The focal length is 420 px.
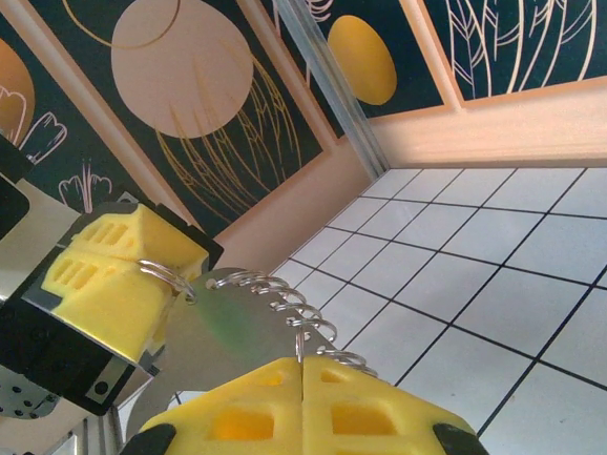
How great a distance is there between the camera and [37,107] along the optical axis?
64.4 centimetres

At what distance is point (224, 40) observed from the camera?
772mm

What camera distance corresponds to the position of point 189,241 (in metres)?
0.16

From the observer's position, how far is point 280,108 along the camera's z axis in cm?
84.0

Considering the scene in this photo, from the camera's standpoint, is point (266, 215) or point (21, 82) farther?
point (266, 215)

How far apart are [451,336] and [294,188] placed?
19.56 inches

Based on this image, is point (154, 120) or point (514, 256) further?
point (154, 120)

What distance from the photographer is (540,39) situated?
0.52 m

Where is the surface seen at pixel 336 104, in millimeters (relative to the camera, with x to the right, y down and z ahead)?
(70, -261, 882)

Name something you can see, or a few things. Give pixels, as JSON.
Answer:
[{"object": "keyring", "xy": [274, 293]}]

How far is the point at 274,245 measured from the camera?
0.85 m

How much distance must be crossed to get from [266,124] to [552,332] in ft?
2.02

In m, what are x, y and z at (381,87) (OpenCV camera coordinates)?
(0.150, -0.268, 0.797)

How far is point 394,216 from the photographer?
72.8cm

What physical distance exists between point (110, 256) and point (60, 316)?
25 millimetres

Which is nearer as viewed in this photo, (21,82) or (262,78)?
(21,82)

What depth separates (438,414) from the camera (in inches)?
2.58

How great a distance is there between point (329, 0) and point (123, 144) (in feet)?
1.48
